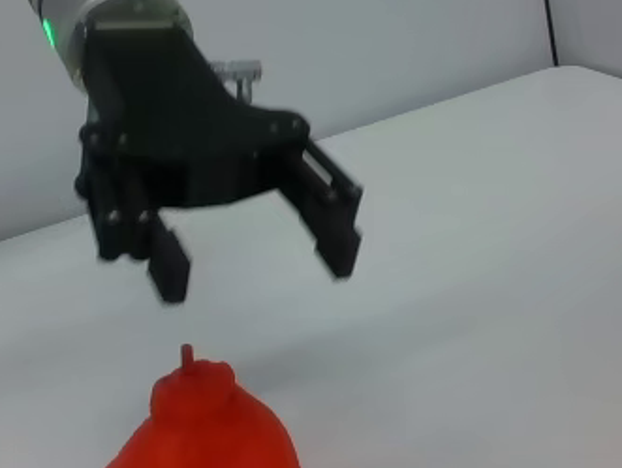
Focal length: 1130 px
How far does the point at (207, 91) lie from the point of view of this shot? About 44.2 centimetres
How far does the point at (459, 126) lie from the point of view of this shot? About 91.0 centimetres
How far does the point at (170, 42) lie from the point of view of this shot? About 46.2 centimetres
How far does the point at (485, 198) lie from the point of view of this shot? About 76.4 centimetres
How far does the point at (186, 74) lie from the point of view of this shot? About 44.7 centimetres
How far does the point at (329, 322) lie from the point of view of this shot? About 64.6 centimetres
